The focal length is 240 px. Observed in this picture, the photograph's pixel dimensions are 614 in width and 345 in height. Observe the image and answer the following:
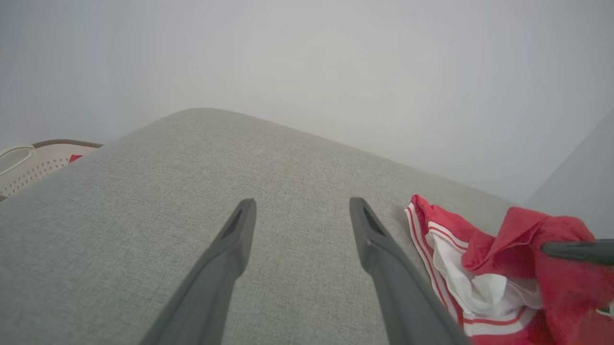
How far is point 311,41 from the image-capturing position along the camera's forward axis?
21.89 inches

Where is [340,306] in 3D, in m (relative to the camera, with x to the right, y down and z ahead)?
(0.029, 0.122, 0.201)

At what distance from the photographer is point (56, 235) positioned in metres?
0.19

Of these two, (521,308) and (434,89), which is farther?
(434,89)

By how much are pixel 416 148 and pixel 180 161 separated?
0.60m

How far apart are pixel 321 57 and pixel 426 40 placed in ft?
0.79

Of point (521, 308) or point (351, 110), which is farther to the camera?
point (351, 110)

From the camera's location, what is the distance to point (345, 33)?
0.54 meters

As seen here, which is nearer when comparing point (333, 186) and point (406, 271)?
point (406, 271)

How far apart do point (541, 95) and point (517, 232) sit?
0.59 m

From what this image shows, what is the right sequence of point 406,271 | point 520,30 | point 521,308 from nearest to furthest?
point 406,271
point 521,308
point 520,30

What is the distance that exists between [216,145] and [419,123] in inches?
20.75

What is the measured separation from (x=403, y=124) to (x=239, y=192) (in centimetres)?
51.7

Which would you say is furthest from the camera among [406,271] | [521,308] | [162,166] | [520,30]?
[520,30]

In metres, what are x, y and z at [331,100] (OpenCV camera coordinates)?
(0.066, -0.172, 0.625)

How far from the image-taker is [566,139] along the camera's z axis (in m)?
0.60

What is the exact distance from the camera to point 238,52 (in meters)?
0.58

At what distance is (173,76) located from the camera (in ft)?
2.05

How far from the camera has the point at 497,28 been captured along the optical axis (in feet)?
1.64

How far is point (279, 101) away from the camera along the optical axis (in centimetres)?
63.9

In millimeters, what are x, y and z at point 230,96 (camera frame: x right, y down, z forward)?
(-210, -191, 645)

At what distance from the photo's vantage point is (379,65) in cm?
56.8

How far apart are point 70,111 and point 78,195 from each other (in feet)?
2.18
